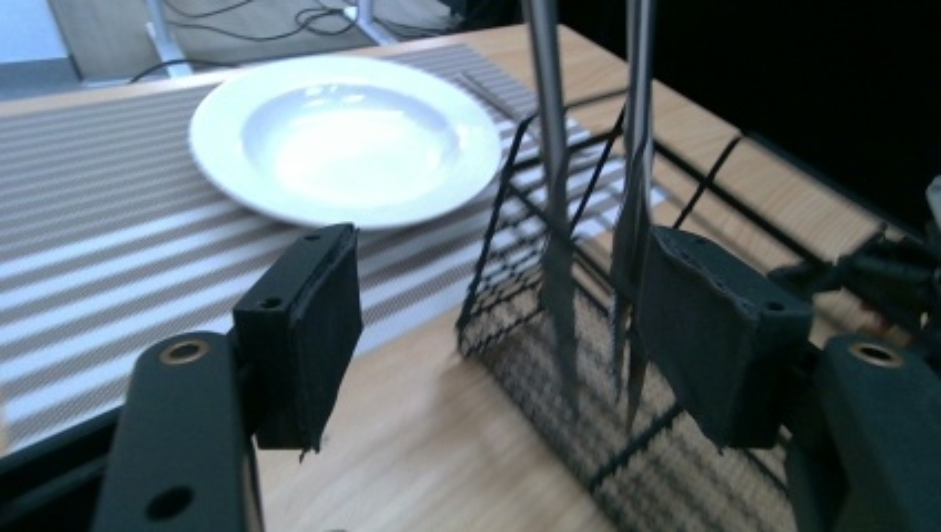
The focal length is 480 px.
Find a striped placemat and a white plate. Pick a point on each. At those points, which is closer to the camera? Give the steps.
Striped placemat: at (136, 253), depth ≈ 27.8 cm
White plate: at (338, 138), depth ≈ 37.4 cm
Comparison: 27.8 < 37.4
Closer to the camera: striped placemat
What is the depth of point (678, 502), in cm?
23.2
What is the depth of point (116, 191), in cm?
30.9
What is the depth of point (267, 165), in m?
0.332
